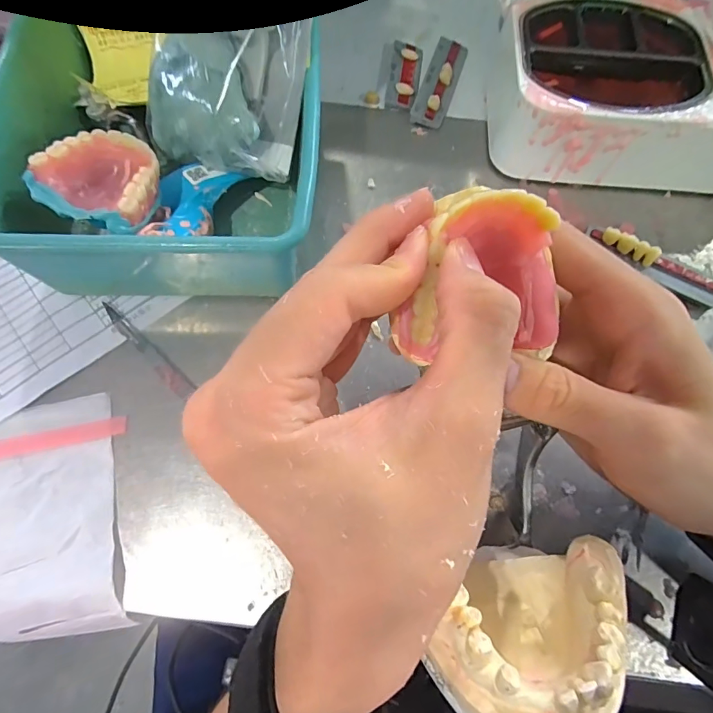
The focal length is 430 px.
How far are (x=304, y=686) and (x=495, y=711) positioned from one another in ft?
0.19

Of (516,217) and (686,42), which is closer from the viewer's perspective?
(516,217)

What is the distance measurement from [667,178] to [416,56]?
0.635 feet

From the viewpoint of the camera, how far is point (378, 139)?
29.9 cm

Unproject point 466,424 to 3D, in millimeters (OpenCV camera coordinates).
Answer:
(27, 16, 105)

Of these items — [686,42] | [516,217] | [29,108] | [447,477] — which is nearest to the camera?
[447,477]

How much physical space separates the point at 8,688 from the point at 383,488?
4.234ft

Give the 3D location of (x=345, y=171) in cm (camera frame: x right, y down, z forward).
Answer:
(-0.7, -12.4, 28.8)

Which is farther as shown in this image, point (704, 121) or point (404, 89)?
point (404, 89)

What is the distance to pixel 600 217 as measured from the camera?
277 millimetres

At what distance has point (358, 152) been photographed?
0.967 feet

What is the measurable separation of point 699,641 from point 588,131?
0.25 meters

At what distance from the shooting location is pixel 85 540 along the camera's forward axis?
8.14 inches

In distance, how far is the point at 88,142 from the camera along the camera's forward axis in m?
0.22

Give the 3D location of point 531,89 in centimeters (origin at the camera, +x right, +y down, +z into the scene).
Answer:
(9.8, -14.9, 24.2)

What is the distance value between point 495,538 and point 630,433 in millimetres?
112

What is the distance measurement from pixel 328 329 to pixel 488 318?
1.57 inches

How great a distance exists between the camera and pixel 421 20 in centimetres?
34.0

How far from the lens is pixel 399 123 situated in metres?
0.30

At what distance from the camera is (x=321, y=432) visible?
10.1 cm

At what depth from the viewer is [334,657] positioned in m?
0.12

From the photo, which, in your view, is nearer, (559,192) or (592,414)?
(592,414)

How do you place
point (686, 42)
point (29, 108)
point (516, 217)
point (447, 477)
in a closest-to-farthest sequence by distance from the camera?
point (447, 477), point (516, 217), point (29, 108), point (686, 42)
